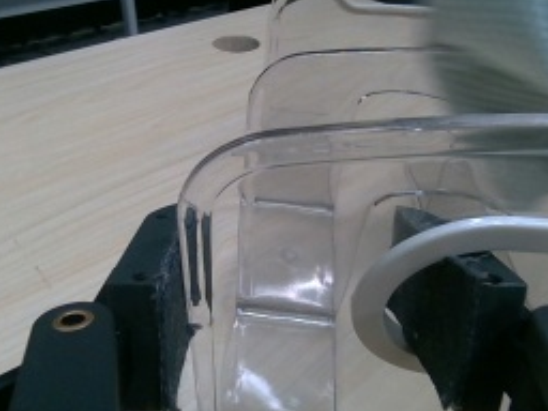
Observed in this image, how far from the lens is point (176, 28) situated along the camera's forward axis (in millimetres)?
515

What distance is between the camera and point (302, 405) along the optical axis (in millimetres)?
183

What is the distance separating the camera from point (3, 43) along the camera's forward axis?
6.383 ft

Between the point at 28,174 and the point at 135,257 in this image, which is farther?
the point at 28,174

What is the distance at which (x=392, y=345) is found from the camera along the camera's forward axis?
0.092 metres

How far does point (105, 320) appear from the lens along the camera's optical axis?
0.066m

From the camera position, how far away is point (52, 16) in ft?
6.734

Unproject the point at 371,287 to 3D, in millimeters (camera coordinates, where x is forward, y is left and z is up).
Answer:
(87, -18, -15)

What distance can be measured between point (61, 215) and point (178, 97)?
16.1 centimetres

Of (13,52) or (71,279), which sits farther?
(13,52)

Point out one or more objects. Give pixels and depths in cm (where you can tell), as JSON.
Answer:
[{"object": "white wire handle", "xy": [463, 240]}, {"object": "cloth", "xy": [506, 48], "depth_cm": 12.0}]

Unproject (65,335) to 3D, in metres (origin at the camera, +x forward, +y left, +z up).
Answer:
(0.062, 0.029, -0.018)

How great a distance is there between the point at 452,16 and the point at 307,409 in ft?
0.480

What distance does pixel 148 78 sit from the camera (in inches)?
16.25

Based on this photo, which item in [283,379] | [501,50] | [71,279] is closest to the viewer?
[501,50]

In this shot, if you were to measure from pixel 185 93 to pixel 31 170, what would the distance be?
14.6 centimetres

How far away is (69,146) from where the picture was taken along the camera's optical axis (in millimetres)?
321
